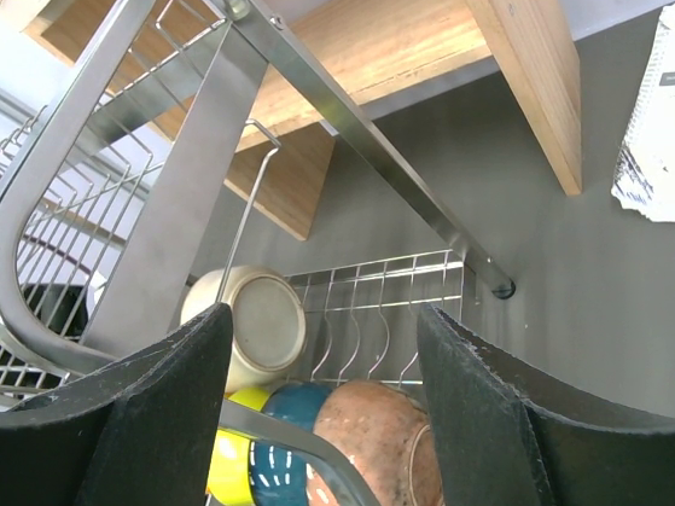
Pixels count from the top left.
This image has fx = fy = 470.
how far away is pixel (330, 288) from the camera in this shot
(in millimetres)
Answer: Around 574 millimetres
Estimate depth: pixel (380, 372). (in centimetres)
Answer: Around 52.4 centimetres
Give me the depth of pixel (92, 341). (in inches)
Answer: Around 6.5 inches
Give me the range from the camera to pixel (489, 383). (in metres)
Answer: Around 0.084 metres
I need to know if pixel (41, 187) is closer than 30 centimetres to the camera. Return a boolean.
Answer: True
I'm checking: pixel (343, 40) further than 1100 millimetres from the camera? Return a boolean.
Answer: False
